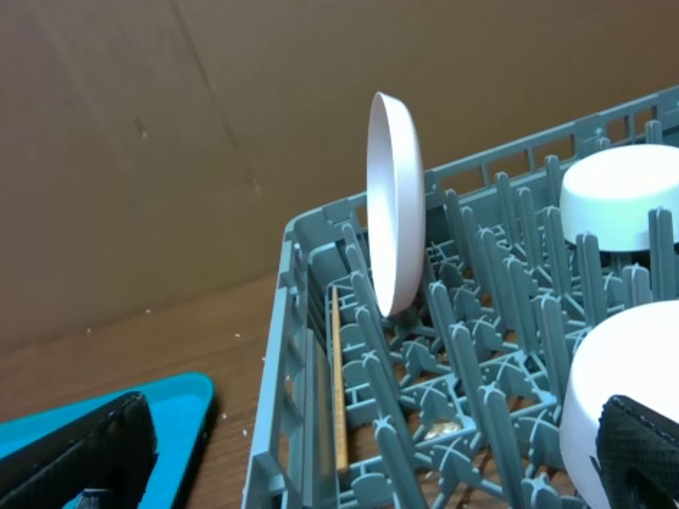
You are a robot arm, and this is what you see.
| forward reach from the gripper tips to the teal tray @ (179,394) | 272 mm |
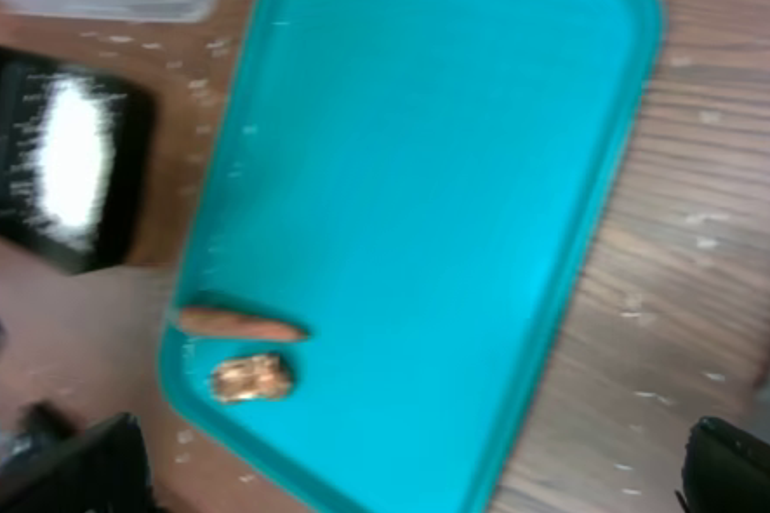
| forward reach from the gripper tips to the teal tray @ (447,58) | 331 mm |
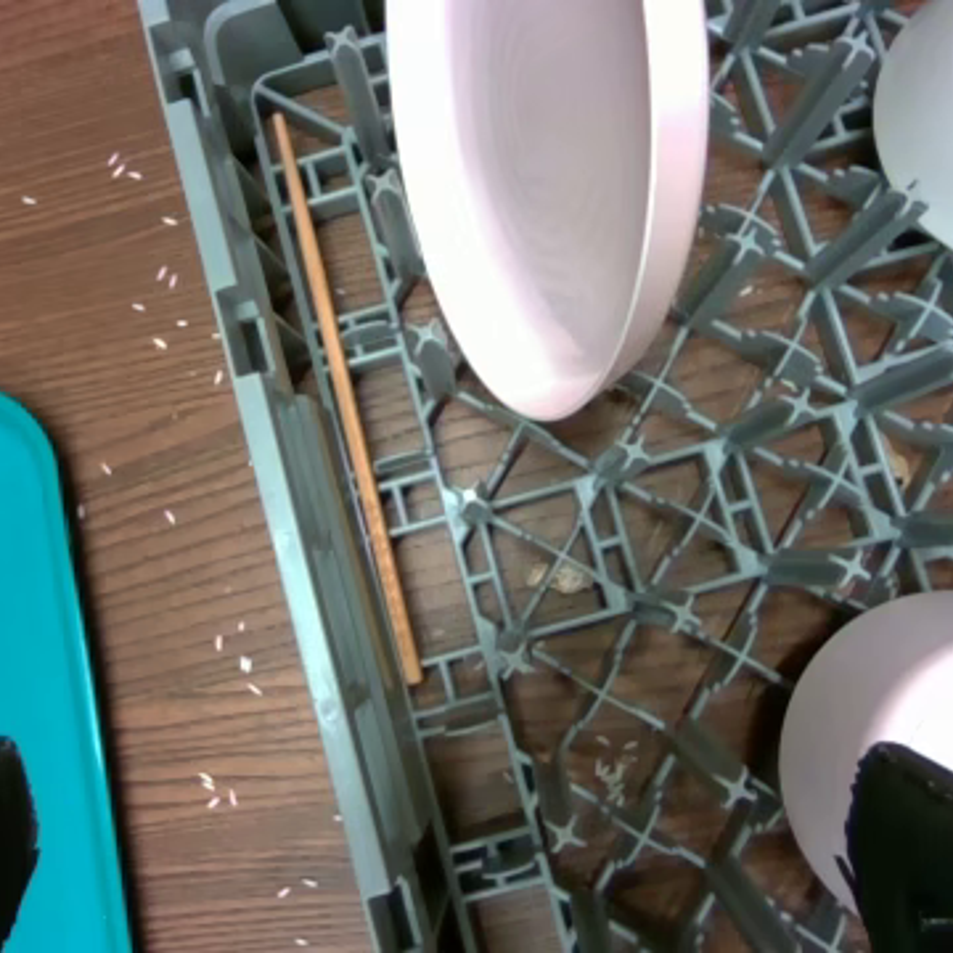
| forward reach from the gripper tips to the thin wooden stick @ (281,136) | 313 mm |
